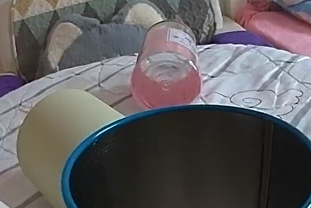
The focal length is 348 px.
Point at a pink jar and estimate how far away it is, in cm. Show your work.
Location: (166, 68)
Opposite edges: (133, 70), (197, 59)
Span in the image = sqrt((197 - 133)**2 + (70 - 59)**2) = 65 px
Real span ~ 6.1 cm
Distance from the camera = focal length * real span / span in the image = 348 * 6.1 / 65 = 32.7 cm
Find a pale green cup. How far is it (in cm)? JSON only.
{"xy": [66, 135], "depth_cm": 19.3}
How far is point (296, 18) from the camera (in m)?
1.164
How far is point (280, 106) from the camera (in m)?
0.332
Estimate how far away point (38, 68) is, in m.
0.988
